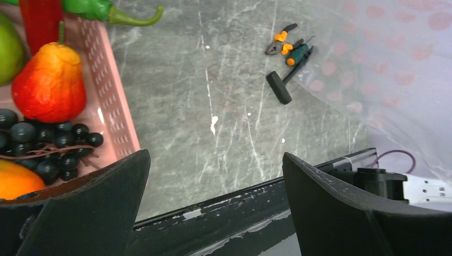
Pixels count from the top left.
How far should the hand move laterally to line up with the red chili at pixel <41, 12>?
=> I'd say 14.7 centimetres left.
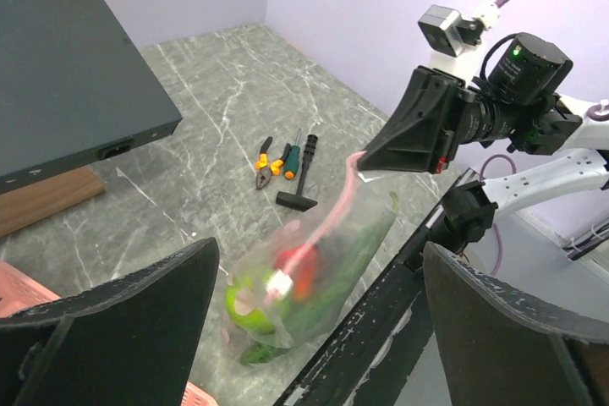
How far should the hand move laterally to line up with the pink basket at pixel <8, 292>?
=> I'd say 35.9 centimetres left.
